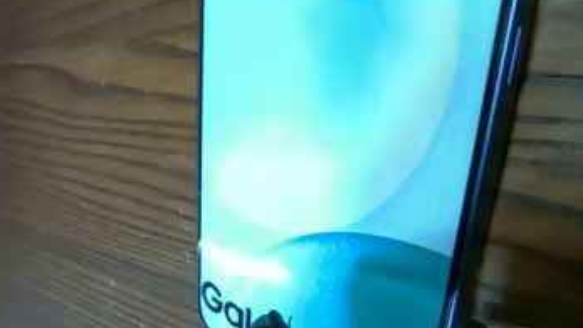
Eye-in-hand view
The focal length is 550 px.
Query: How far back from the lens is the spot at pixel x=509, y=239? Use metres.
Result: about 0.097 metres
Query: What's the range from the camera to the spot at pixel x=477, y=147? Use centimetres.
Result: about 8.8 centimetres
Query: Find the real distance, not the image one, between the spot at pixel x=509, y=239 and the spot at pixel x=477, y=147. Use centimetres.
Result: about 2.1 centimetres
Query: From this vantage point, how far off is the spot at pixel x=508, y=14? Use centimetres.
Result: about 7.9 centimetres
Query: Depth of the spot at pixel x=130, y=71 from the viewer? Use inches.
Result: about 6.7 inches
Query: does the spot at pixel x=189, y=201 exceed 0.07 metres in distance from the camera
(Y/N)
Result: Y
